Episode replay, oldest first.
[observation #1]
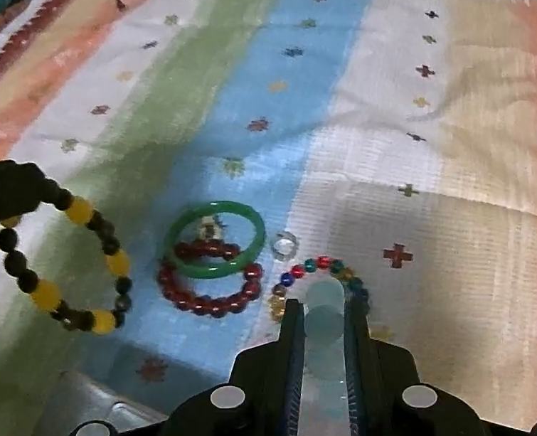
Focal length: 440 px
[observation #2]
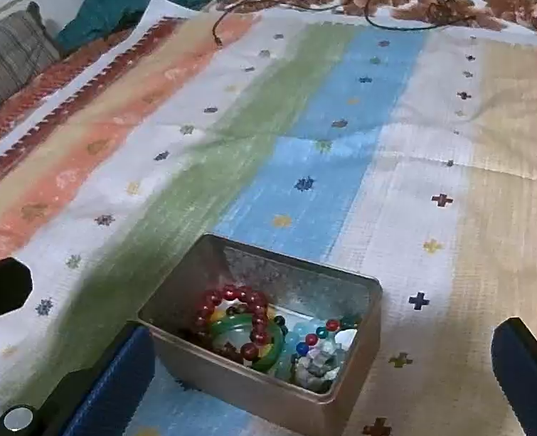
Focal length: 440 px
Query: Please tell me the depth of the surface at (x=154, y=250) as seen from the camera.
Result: Roughly 0.409 meters.
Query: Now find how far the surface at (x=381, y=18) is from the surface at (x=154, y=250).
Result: Somewhere around 0.621 meters.
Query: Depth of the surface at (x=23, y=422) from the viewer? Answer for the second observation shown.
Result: About 0.071 meters.
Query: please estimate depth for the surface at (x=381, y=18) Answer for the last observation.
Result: I'd say 0.753 meters.
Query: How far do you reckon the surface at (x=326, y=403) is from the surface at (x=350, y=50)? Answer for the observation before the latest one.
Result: Around 0.355 meters.
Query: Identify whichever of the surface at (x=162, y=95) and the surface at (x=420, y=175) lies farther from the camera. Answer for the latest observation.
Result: It would be the surface at (x=162, y=95).
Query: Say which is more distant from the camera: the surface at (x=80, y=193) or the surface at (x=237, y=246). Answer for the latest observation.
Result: The surface at (x=80, y=193).
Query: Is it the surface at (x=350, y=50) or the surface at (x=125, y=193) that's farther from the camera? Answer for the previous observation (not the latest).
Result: The surface at (x=350, y=50) is the farther one.
